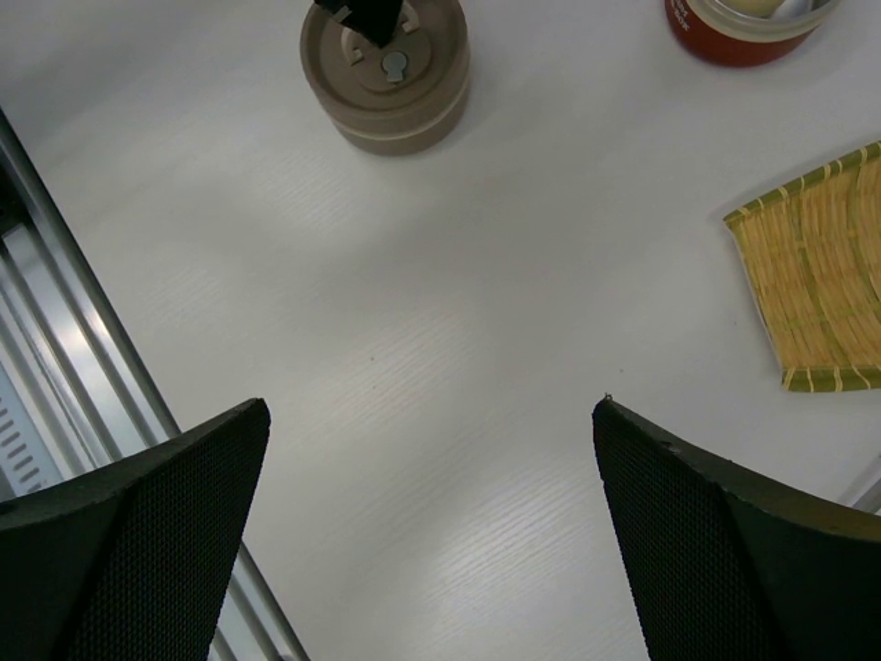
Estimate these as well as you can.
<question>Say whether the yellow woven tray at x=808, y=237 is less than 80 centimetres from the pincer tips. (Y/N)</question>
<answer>Y</answer>
